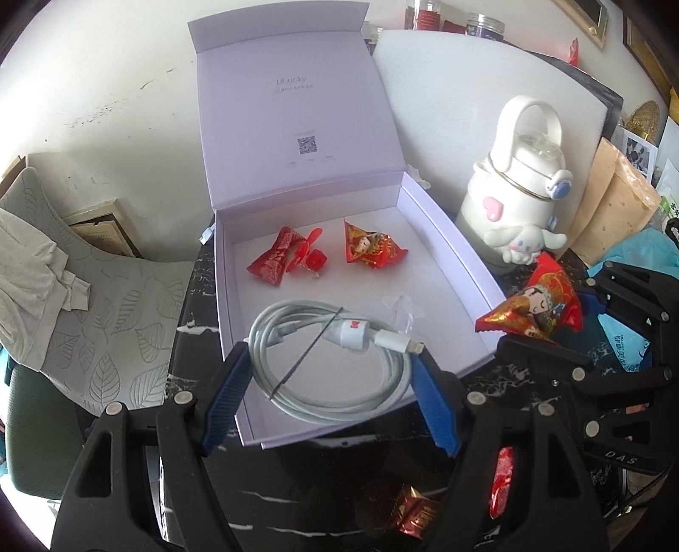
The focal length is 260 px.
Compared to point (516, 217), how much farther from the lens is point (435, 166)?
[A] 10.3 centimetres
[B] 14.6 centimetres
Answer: A
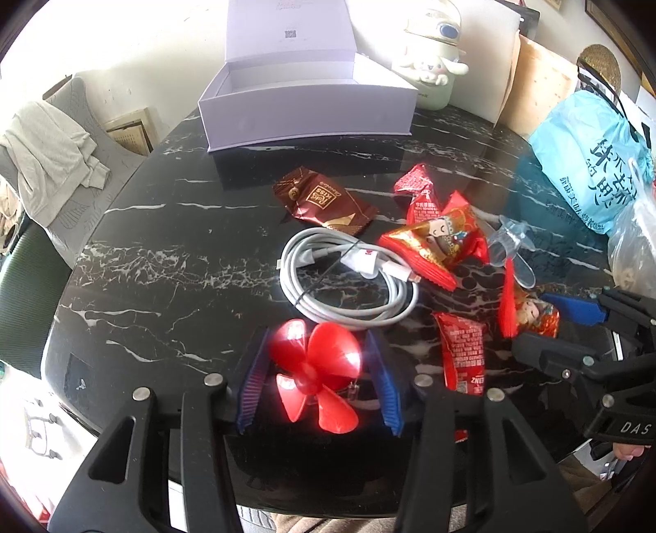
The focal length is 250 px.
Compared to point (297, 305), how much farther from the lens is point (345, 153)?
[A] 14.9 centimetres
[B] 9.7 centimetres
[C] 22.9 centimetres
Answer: B
